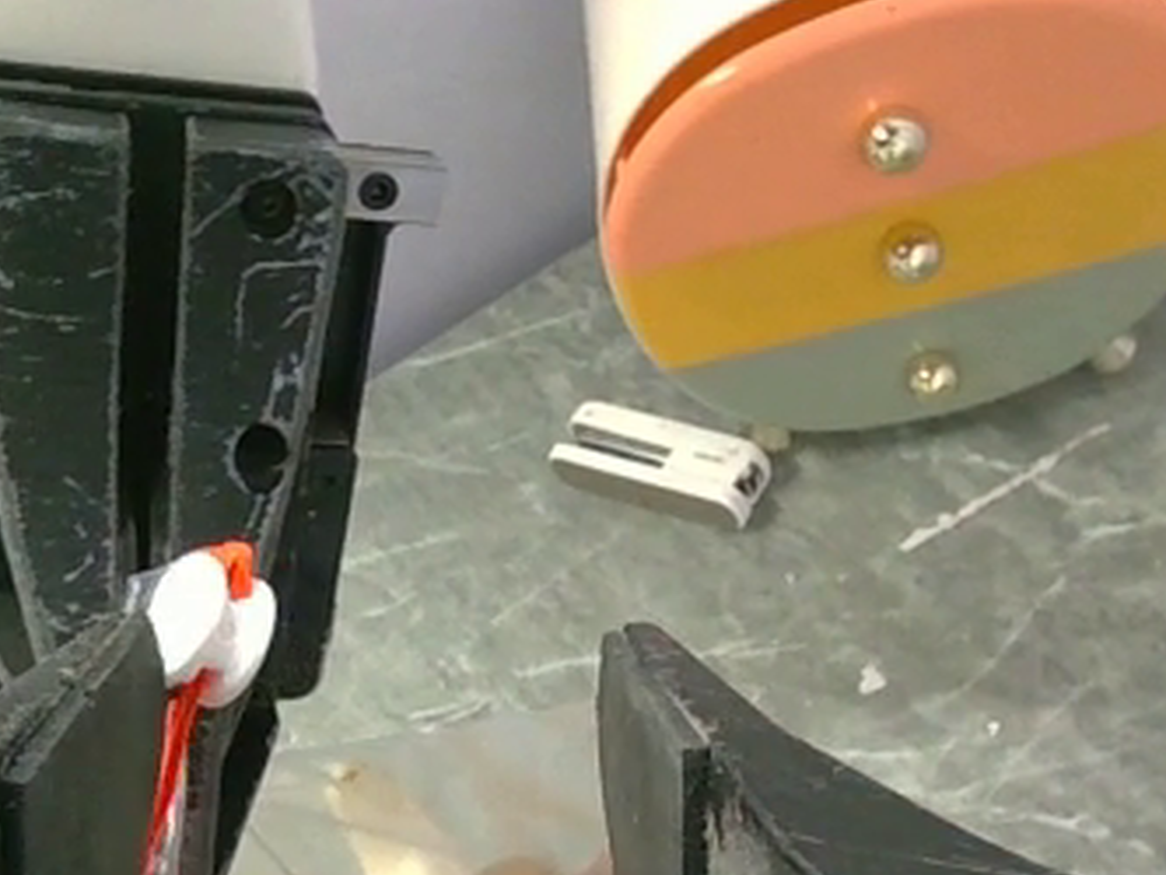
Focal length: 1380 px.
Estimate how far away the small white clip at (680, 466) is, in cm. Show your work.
Physical size: about 10.3 cm
Edge pixels: (566, 434), (765, 491)
Apparent size = sqrt((765 - 566)^2 + (491 - 434)^2) = 207 px
Distance = focal length * physical size / apparent size = 1380 * 10.3 / 207 = 68.7 cm
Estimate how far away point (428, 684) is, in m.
0.669
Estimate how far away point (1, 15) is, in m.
0.183
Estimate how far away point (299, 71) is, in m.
0.196
